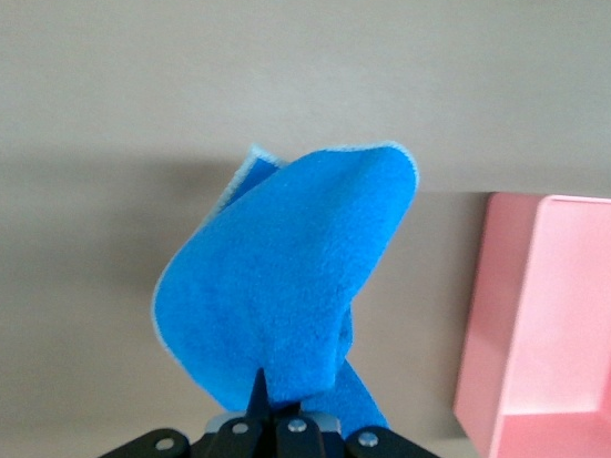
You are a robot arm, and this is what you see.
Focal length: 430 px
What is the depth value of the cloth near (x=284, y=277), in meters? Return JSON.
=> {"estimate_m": 0.145}
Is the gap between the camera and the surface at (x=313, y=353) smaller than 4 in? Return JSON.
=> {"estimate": false}
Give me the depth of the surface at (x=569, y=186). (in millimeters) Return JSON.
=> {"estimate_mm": 517}
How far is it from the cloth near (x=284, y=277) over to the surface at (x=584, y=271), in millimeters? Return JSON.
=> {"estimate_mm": 542}
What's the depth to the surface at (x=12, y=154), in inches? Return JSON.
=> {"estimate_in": 16.6}
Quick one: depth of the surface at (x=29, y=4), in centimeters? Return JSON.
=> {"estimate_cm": 39.6}
